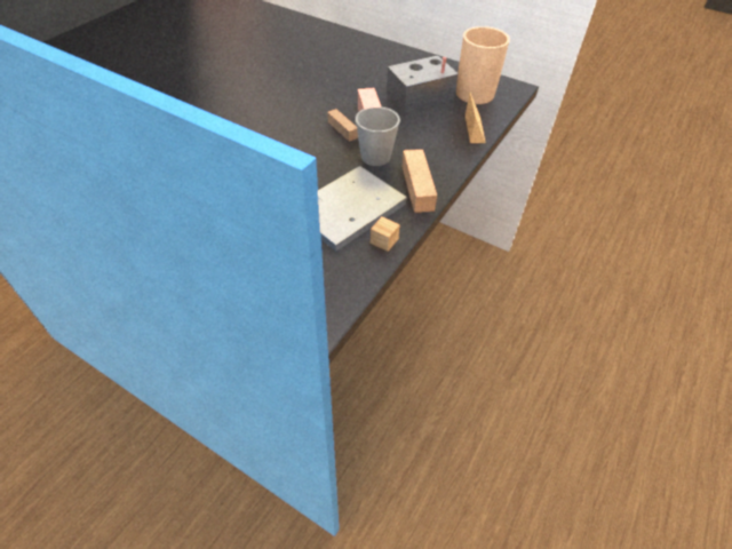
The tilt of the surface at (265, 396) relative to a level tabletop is 90°.
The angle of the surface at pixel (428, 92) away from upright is 0°.
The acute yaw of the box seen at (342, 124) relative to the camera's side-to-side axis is 56°.
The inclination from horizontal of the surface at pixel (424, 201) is 88°.
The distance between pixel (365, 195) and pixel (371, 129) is 0.16 metres.
